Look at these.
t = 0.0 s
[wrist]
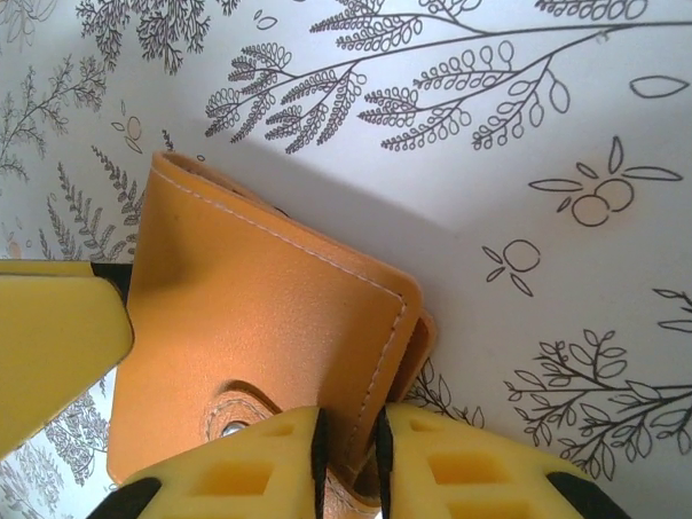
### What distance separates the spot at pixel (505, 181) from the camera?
75 mm

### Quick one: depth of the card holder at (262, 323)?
93 mm

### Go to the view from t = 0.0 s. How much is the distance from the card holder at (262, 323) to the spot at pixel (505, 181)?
55 mm

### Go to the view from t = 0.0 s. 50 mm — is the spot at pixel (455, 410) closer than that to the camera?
nope

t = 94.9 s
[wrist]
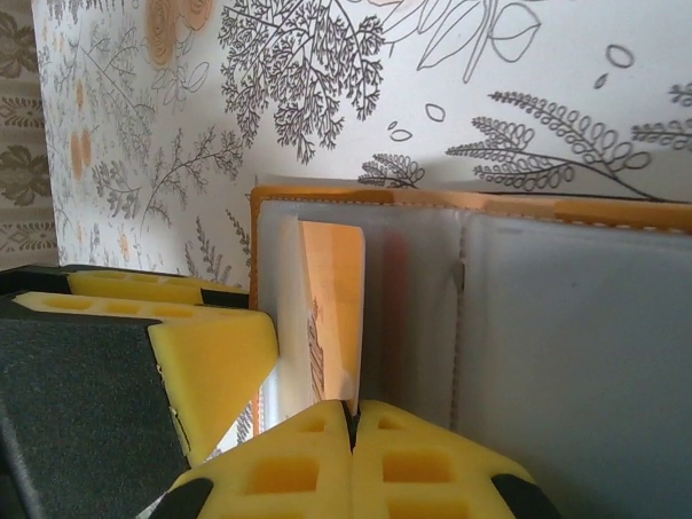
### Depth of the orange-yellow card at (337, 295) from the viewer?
101 mm

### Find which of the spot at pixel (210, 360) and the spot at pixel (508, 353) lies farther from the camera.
the spot at pixel (210, 360)

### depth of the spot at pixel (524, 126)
79 mm

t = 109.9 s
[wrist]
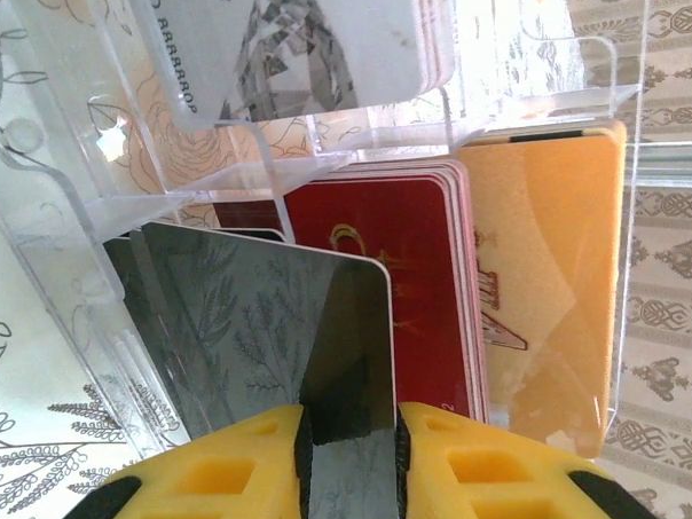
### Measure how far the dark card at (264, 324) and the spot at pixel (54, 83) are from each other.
70 mm

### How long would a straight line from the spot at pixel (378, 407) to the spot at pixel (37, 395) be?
79 mm

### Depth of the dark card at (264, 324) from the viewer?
92 mm

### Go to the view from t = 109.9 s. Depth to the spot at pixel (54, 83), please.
96 mm

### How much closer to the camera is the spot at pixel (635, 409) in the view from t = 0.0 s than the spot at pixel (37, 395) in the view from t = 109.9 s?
33 mm

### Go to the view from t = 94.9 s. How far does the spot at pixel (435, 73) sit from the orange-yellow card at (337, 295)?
51 mm

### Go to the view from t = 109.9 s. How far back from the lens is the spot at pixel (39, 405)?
102 mm

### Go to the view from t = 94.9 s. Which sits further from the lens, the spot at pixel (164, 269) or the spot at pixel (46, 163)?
the spot at pixel (46, 163)

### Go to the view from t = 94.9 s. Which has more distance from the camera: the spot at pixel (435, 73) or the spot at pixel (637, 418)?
the spot at pixel (435, 73)

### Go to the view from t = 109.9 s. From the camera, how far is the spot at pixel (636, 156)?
506 mm

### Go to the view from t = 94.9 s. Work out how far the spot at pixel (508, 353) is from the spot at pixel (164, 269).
196 mm

